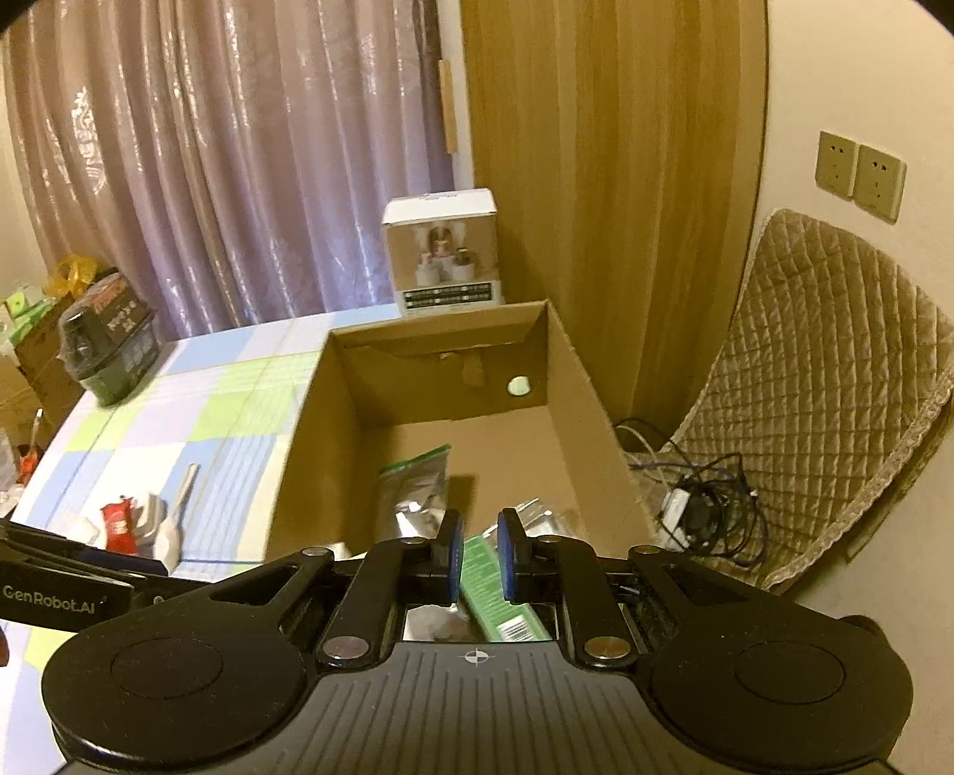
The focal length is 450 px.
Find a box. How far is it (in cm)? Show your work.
Location: (439, 238)
Opposite edges: (389, 257), (496, 246)
Apparent size = sqrt((496 - 389)^2 + (257 - 246)^2) = 108 px
True size: about 12.7 cm
Distance = focal length * true size / apparent size = 450 * 12.7 / 108 = 52.9 cm
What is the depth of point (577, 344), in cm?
79.0
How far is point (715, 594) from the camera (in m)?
0.069
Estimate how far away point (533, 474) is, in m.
0.421
